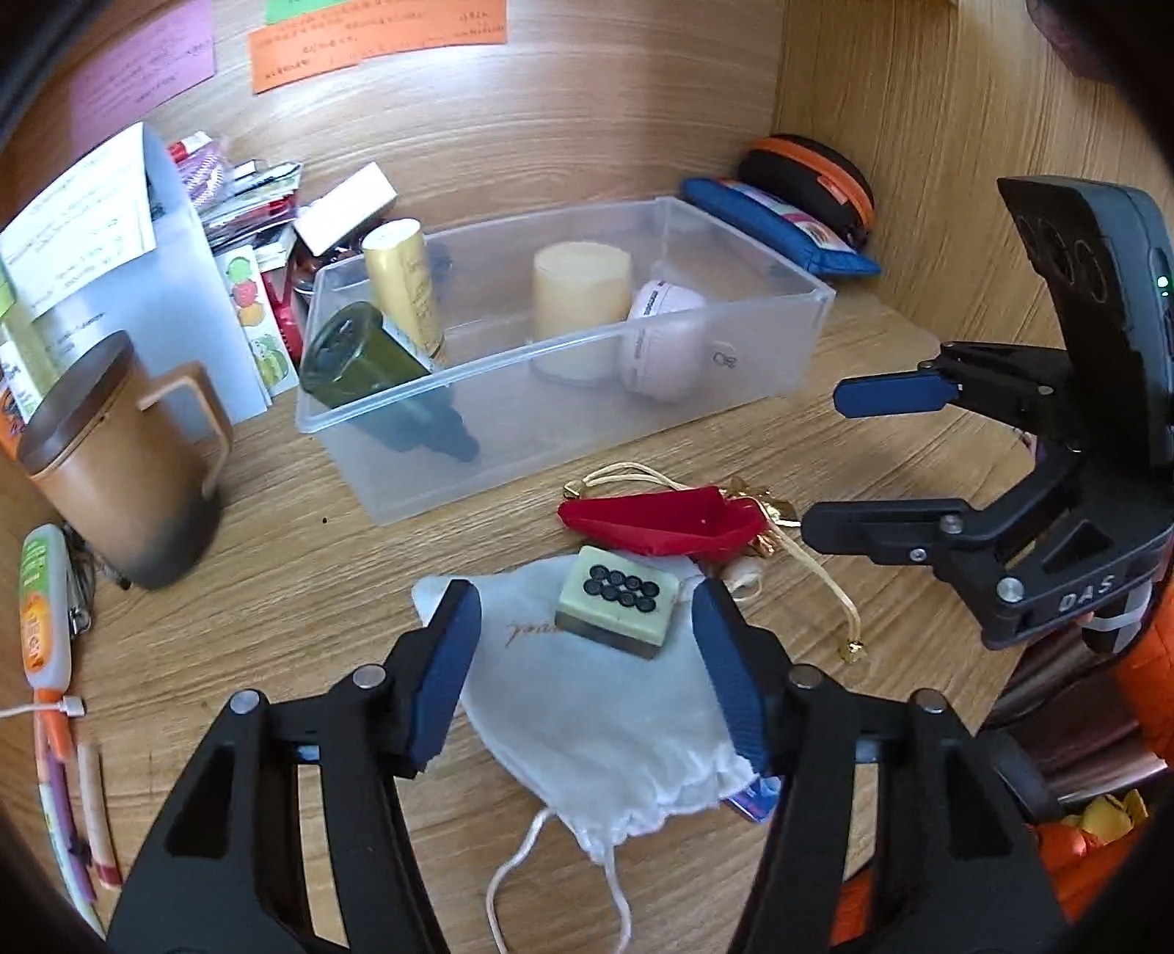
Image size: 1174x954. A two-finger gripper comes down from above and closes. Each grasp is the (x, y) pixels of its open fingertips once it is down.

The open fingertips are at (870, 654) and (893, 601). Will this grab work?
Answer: No

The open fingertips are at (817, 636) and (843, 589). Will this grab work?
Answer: Yes

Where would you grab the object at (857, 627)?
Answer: [[814, 638], [845, 586]]

